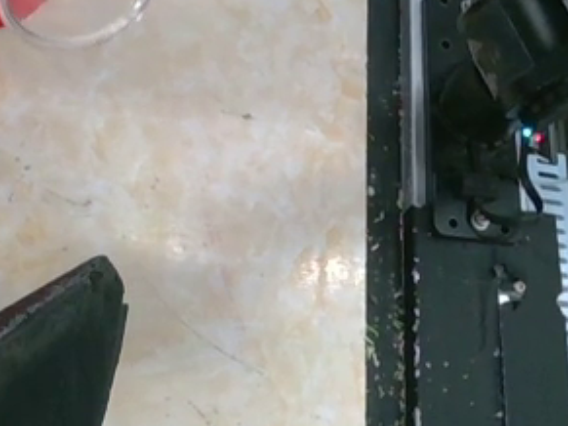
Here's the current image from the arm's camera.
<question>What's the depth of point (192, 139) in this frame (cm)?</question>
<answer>approximately 49.7 centimetres</answer>
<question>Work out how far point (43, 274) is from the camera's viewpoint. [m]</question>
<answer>approximately 0.448 metres</answer>
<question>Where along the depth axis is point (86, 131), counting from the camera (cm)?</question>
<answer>approximately 48.0 centimetres</answer>
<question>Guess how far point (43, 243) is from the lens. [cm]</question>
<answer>approximately 45.3 centimetres</answer>
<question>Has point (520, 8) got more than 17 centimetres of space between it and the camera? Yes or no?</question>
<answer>yes</answer>
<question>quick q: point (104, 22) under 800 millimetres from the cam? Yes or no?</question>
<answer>yes</answer>
